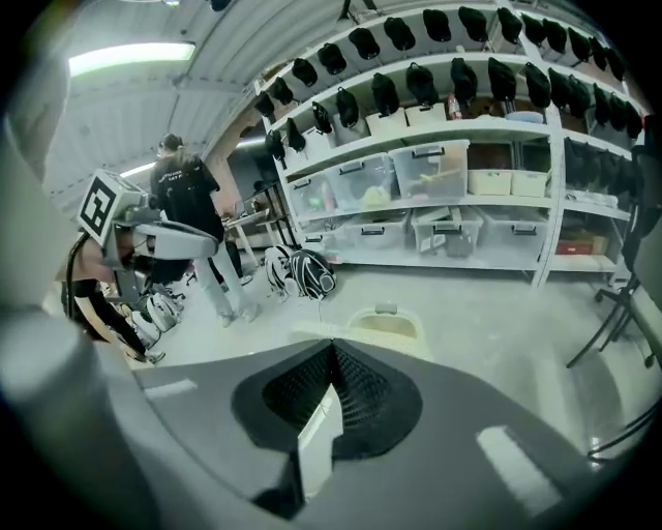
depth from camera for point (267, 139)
39.9 inches

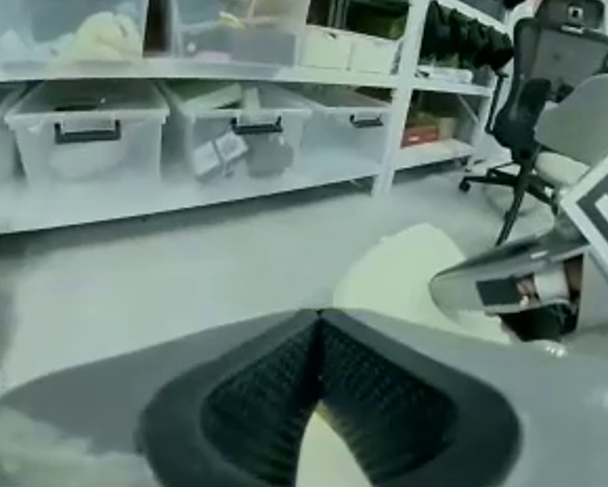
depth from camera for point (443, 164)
79.8 inches

